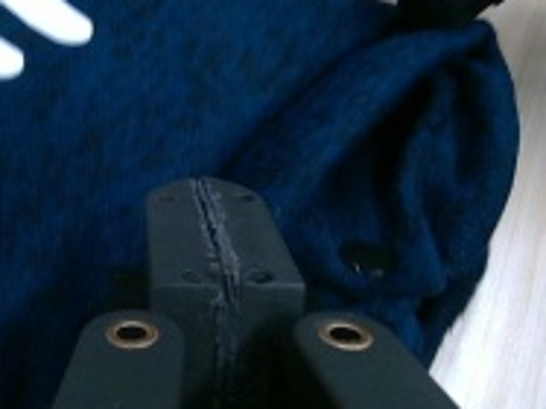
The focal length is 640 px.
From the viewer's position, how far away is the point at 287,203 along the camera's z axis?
15.0 cm

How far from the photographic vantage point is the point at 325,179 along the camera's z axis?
0.547 ft

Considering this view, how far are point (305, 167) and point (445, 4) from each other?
0.07 metres

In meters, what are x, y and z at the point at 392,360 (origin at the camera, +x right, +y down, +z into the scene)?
(0.012, 0.017, 0.071)

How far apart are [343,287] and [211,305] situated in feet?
0.26

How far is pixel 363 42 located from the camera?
19.7cm

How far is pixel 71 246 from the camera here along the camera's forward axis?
14.1 cm

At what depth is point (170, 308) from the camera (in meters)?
0.08

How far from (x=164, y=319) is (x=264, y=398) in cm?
2.1

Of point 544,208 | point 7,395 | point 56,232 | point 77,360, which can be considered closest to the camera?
point 77,360

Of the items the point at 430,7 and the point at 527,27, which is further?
the point at 527,27

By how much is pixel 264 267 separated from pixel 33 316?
68 mm

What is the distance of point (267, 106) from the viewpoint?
179 mm

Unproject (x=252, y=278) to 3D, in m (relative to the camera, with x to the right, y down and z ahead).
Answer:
(-0.003, 0.010, 0.084)

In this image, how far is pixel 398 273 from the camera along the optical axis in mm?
165

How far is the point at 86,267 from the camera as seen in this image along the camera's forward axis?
140 mm

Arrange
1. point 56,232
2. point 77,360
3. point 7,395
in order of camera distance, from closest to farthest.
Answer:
1. point 77,360
2. point 7,395
3. point 56,232

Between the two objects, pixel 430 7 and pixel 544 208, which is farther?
pixel 544 208

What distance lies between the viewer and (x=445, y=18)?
0.615ft

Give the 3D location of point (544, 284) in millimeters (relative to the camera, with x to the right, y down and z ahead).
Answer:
(90, 27, 238)

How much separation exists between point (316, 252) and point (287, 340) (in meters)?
0.08

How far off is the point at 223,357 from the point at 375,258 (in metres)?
0.09

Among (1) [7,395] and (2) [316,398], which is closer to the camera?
(2) [316,398]
